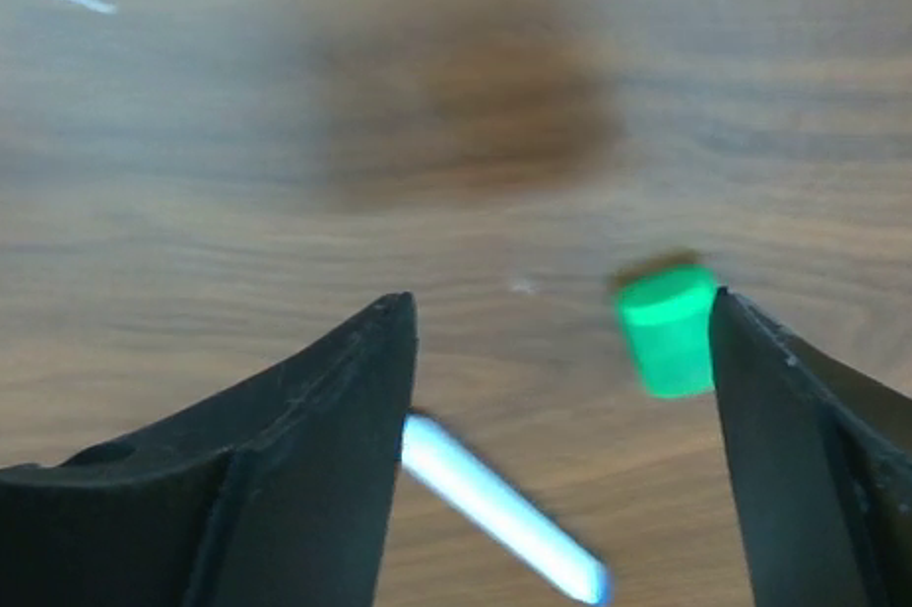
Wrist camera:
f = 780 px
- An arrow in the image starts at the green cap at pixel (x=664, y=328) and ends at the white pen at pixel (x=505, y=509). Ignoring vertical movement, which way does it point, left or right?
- Left
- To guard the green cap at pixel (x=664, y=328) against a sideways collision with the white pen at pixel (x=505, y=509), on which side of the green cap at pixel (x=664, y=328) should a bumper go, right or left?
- Left
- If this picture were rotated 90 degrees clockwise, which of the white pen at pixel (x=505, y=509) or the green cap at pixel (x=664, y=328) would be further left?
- The white pen
